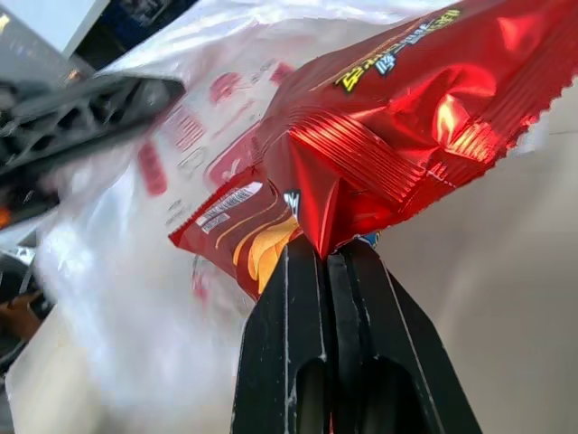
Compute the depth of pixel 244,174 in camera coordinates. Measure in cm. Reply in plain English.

Approximately 14.7 cm.

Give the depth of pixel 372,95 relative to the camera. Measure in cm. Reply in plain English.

It's about 8.3 cm away.

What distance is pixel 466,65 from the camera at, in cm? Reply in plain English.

Estimated at 7.4 cm.

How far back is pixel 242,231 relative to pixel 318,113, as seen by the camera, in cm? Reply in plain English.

Close to 4.0 cm.

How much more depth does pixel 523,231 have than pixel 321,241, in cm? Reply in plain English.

Pixel 523,231 is 8.2 cm farther back.

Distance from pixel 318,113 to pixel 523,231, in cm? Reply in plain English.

They're about 12.8 cm apart.

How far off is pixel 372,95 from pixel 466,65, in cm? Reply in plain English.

Straight line: 2.0 cm.

